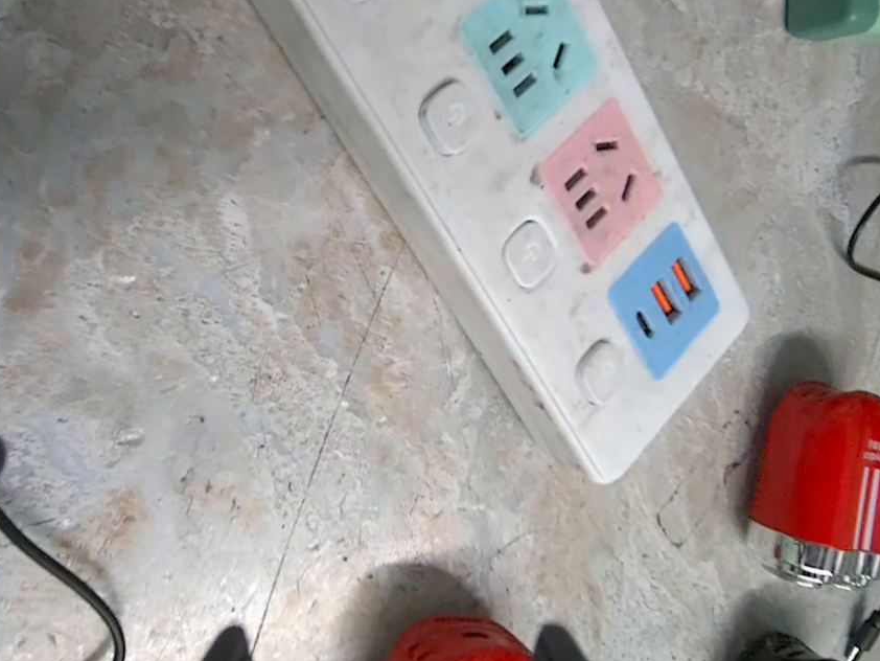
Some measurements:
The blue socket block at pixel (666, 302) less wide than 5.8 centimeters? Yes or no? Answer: Yes
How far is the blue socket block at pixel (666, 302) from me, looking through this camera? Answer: Depth: 0.218 meters.
